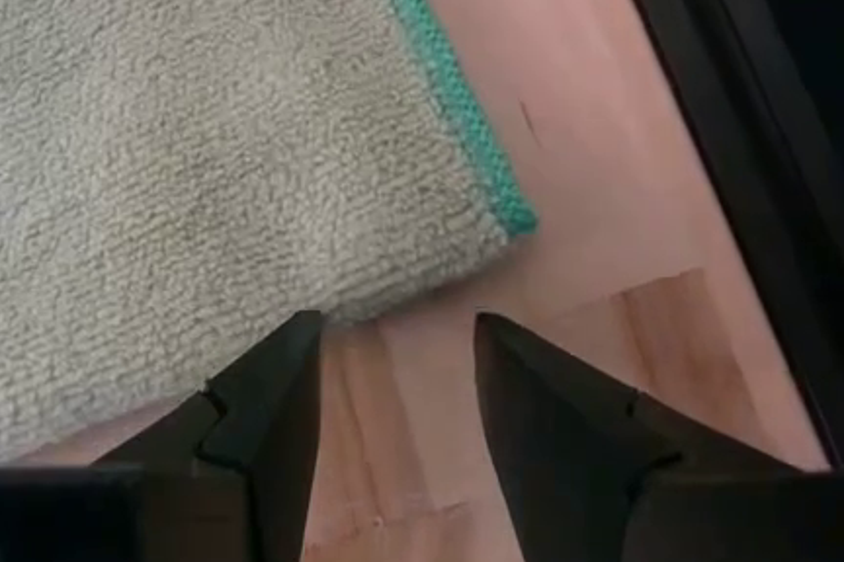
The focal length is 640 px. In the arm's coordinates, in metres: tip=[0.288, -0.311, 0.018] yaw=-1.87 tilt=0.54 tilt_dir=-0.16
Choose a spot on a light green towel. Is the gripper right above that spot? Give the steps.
Light green towel: pixel (104, 135)
Spot straight below the gripper: (400, 340)
Error right in the picture: about -0.064 m
Error up in the picture: about 0.044 m
Picture right, in the arm's axes = (cos(yaw), sin(yaw)) = (cos(-1.87), sin(-1.87)) = (-0.295, -0.956)
Picture up, in the arm's axes = (-sin(yaw), cos(yaw)) = (0.956, -0.295)
Move = error right * picture right + error up * picture up = -0.064 * (-0.295, -0.956) + 0.044 * (0.956, -0.295) = (0.061, 0.048) m
Target = tip + move = (0.288, -0.311) + (0.061, 0.048) = (0.349, -0.263) m
Length of the move = sqrt(0.061^2 + 0.048^2) = 0.078 m
Lined up (within 0.02 m)? 0.078 >= 0.02, so no
